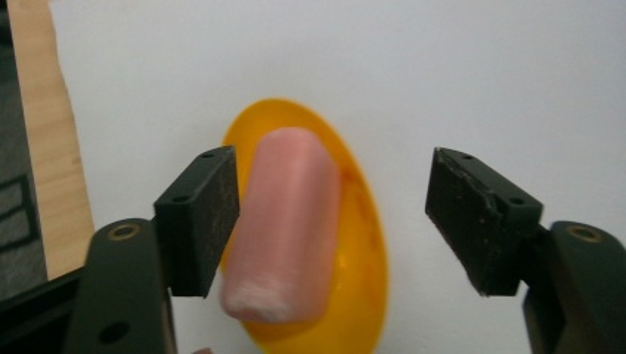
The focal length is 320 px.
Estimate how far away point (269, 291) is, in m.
0.12
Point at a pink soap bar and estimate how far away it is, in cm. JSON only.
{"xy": [279, 269], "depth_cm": 12.5}
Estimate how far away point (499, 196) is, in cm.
7.7
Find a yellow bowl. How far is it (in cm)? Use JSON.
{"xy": [344, 332], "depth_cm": 14.4}
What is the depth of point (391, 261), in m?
0.19
